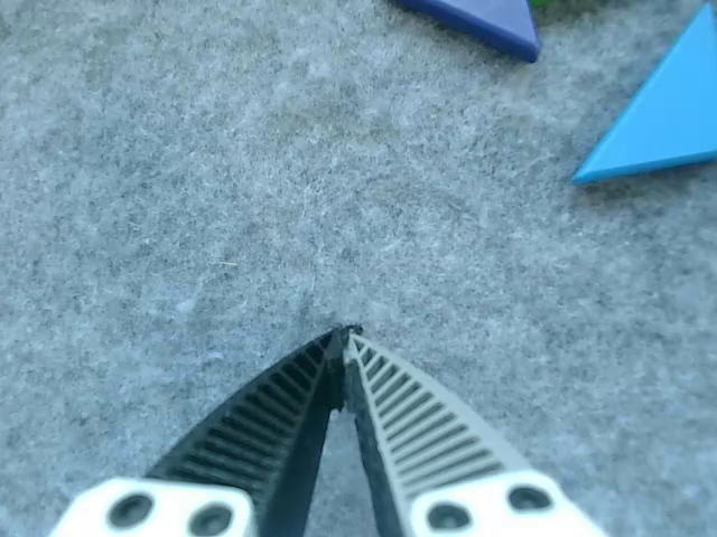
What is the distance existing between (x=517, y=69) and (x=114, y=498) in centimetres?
13.0

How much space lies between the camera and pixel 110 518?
70mm

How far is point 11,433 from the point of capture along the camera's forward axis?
0.541 ft

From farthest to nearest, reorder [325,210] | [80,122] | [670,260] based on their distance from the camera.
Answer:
1. [80,122]
2. [325,210]
3. [670,260]

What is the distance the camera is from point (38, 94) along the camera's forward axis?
0.171 meters

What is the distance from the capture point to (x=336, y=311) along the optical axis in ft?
0.463

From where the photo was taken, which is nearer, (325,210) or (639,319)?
(639,319)

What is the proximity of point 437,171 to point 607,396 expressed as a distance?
71 millimetres

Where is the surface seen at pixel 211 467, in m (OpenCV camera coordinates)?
(-0.025, 0.034, 0.086)

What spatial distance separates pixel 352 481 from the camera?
0.448 feet

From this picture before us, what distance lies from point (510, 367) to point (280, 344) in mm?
63

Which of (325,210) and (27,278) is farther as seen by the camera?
(27,278)

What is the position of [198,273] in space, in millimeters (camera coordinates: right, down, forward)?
(-48, 2, 152)

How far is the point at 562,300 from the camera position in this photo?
0.128m

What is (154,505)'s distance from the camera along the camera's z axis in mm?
72

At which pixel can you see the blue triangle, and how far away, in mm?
(660, 111), 118 mm

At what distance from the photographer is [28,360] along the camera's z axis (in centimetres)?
16.5

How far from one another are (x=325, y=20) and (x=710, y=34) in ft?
0.322
